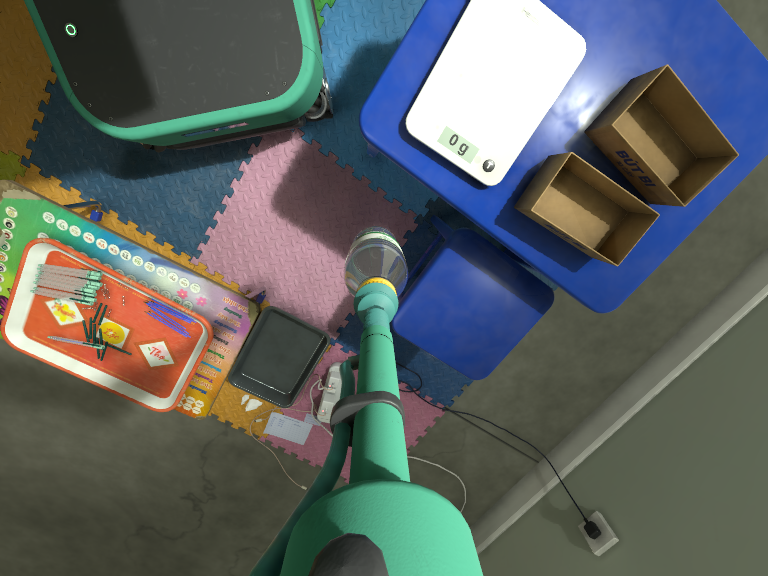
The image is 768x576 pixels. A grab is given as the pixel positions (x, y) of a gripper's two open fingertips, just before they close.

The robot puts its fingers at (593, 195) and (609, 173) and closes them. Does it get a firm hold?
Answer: Yes

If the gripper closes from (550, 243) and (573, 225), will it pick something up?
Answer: Yes

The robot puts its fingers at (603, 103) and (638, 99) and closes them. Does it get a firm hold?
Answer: No

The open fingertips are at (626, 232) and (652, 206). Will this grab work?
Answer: No

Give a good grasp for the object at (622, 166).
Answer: [[632, 196], [659, 169]]

